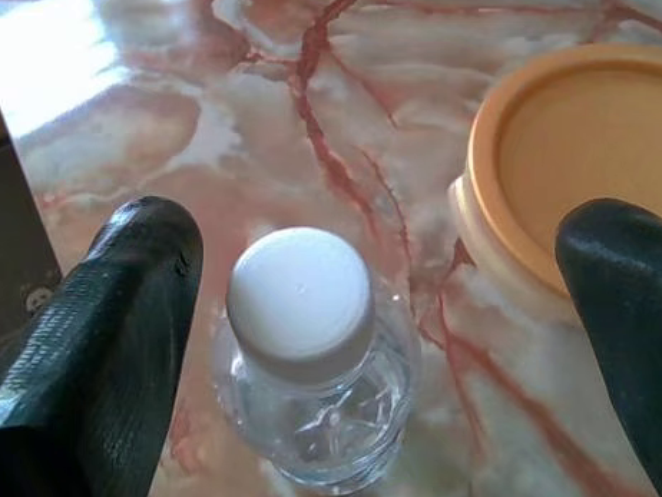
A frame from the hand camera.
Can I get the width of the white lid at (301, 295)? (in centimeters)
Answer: It's about 2.7 centimeters across.
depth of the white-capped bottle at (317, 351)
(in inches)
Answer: That's 4.0 inches.
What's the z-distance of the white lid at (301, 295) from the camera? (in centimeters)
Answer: That's 10.7 centimeters.
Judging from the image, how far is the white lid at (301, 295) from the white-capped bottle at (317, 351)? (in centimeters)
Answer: About 1.1 centimeters, straight-line.
